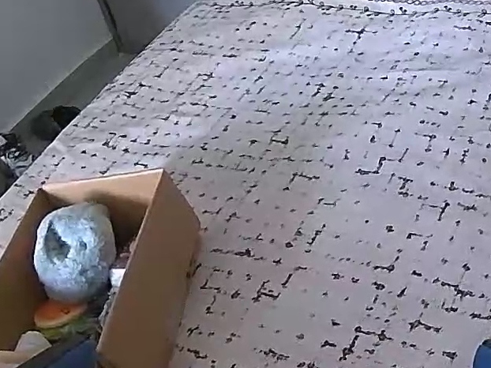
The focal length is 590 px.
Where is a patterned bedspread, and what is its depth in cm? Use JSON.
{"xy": [411, 175], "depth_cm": 56.2}
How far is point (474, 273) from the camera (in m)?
0.471
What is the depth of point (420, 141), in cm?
59.4
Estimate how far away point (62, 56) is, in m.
1.865
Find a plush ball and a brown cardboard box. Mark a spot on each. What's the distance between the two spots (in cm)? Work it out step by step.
Plush ball: at (73, 257), depth: about 50.8 cm
Brown cardboard box: at (156, 290), depth: about 47.5 cm
Offset across the image: about 8.7 cm
Depth offset = 50.8 - 47.5 = 3.3 cm
Total distance = sqrt(offset across the image^2 + depth offset^2) = sqrt(8.7^2 + 3.3^2) = 9.3 cm
